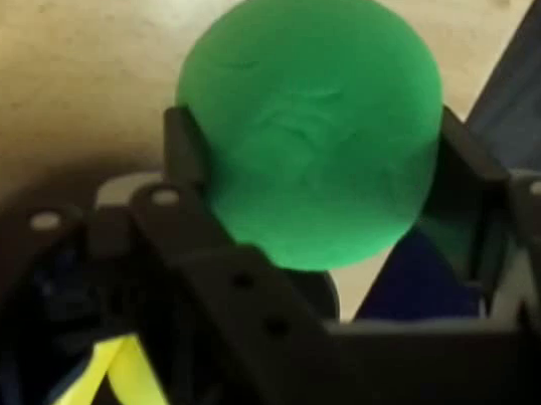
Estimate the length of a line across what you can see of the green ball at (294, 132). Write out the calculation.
Real size ≈ 4.9 cm
Edges: (211, 160), (441, 84)
Apparent size = sqrt((441 - 211)^2 + (160 - 84)^2) = 242 px
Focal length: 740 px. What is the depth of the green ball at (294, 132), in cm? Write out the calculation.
Depth = focal length * real size / apparent size = 740 * 4.9 / 242 = 15.0 cm
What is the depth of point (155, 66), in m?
0.25
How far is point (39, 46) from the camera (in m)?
0.23
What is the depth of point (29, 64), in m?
0.23
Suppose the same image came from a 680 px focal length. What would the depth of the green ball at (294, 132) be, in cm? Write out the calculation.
Depth = focal length * real size / apparent size = 680 * 4.9 / 242 = 13.8 cm
